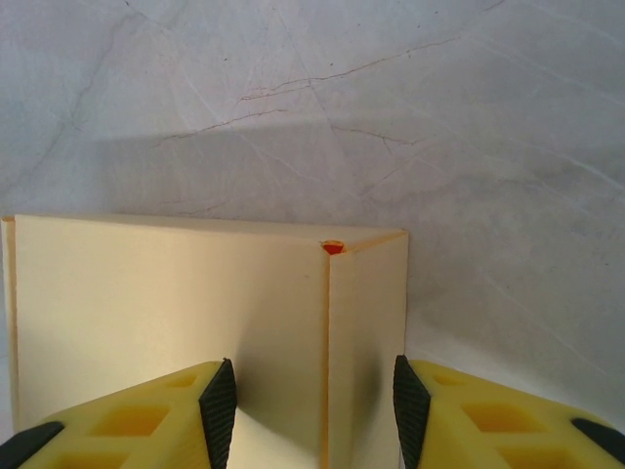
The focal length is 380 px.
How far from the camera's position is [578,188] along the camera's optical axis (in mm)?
88

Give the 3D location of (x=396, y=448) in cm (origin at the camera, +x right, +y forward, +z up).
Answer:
(2.6, 11.1, -6.2)

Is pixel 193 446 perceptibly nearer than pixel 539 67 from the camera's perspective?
Yes

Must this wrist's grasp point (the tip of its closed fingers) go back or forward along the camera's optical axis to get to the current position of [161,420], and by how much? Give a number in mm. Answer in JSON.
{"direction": "back", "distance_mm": 24}

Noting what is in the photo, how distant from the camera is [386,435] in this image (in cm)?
10.3

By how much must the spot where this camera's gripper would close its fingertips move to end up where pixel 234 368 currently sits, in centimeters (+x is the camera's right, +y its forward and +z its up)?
(-2.0, 0.4, 0.2)

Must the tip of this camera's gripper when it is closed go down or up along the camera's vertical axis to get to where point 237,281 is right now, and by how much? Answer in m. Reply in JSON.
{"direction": "up", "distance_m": 0.024}

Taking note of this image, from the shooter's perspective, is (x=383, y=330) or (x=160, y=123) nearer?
(x=383, y=330)

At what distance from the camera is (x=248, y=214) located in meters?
0.14

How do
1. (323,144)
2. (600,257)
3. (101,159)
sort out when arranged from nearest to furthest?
(600,257)
(323,144)
(101,159)

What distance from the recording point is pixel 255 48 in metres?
0.13

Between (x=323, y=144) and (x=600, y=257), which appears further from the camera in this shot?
(x=323, y=144)

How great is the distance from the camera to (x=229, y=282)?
0.09 m

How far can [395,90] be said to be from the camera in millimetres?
109

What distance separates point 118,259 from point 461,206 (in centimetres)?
9.9

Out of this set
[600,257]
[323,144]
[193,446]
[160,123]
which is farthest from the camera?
[160,123]

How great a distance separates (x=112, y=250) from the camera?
11.5 centimetres

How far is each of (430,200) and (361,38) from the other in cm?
5.2

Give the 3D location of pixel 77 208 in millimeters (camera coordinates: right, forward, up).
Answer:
(-125, 207, 15)

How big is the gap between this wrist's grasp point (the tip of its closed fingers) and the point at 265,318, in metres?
0.02

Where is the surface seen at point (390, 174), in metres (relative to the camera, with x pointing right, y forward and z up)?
(0.024, 0.112, 0.018)

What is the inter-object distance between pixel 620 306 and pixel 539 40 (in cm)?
6.4

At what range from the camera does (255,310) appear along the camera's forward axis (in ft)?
0.30

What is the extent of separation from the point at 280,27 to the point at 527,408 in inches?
4.95

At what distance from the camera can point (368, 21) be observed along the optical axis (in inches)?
4.37

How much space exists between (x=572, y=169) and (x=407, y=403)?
0.214ft

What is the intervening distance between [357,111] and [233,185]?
0.06 m
